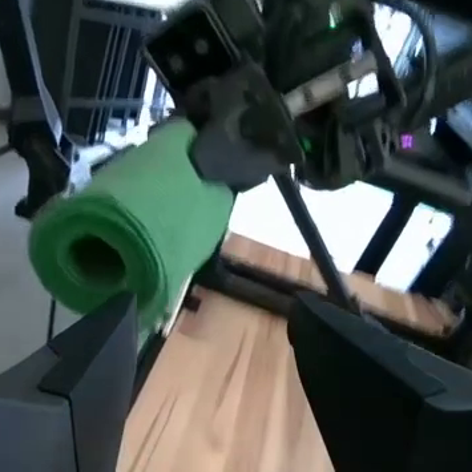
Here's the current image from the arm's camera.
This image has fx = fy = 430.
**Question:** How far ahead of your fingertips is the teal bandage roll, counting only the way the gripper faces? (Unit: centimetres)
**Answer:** 1.7 centimeters

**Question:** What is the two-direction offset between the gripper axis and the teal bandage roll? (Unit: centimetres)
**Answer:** 2.6 centimeters left, then 1.2 centimeters up

